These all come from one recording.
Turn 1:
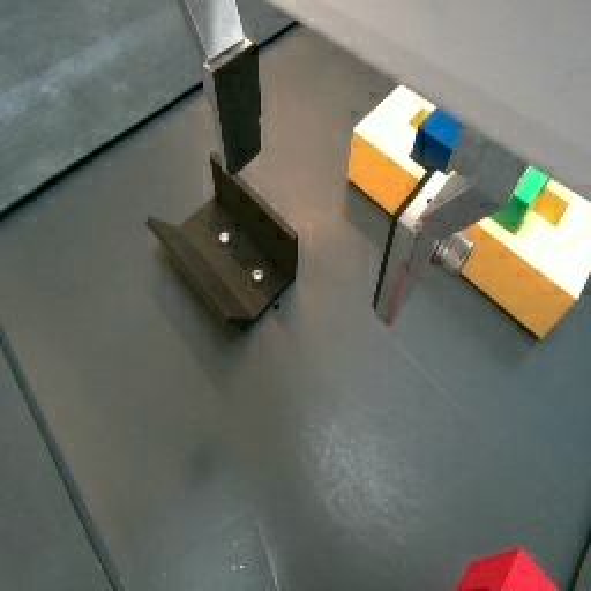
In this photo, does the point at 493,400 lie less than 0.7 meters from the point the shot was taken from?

Yes.

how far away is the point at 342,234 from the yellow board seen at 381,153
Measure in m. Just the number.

0.073

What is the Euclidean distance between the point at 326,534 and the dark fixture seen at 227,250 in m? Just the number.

0.216

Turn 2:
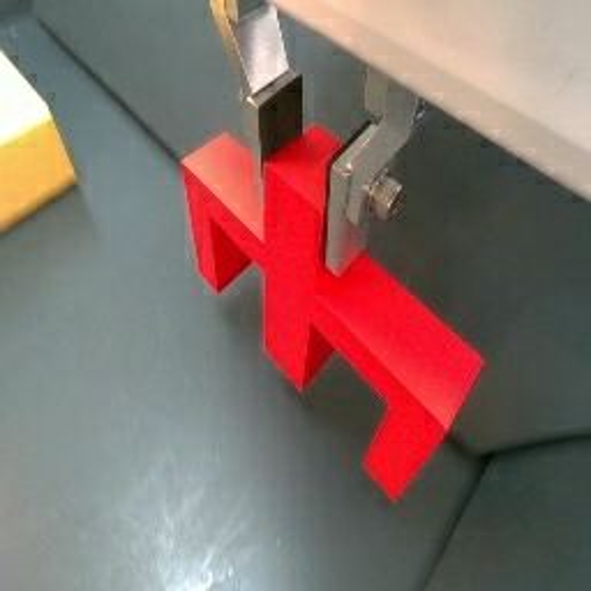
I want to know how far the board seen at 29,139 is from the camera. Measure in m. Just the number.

0.282

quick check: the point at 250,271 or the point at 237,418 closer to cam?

point at 237,418

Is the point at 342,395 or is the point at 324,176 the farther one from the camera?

point at 342,395

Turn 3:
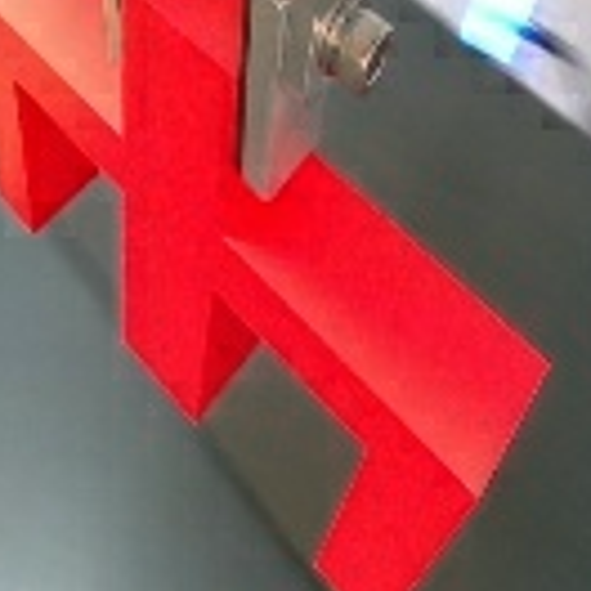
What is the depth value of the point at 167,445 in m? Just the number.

0.403

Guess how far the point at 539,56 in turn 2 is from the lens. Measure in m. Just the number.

0.058

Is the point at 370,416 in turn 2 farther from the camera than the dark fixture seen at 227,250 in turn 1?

No.

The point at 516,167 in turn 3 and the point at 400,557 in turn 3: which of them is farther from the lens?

point at 516,167 in turn 3

